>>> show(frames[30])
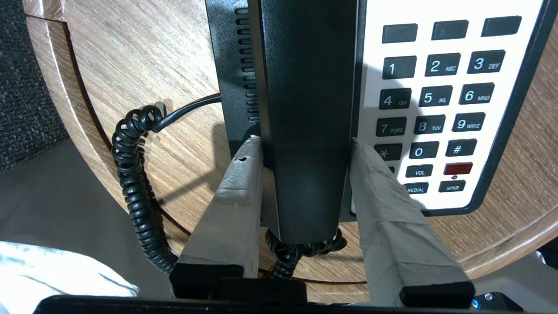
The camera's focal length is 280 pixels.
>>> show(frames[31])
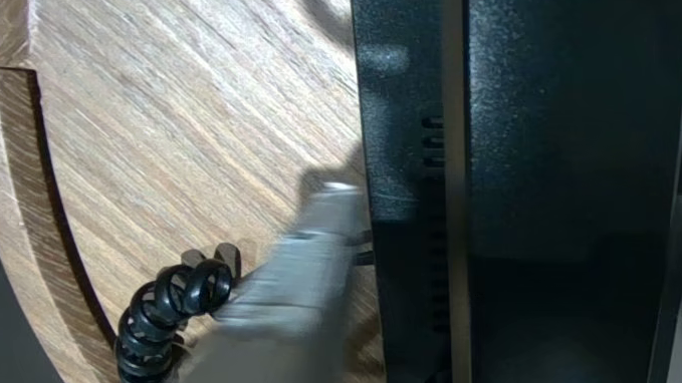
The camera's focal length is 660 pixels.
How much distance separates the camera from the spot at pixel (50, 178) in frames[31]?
21.0 centimetres

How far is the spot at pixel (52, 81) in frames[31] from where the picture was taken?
19.7 centimetres

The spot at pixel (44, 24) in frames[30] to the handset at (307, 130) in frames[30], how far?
18.1 centimetres

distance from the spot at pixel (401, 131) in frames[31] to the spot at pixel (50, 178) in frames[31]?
12.0 centimetres

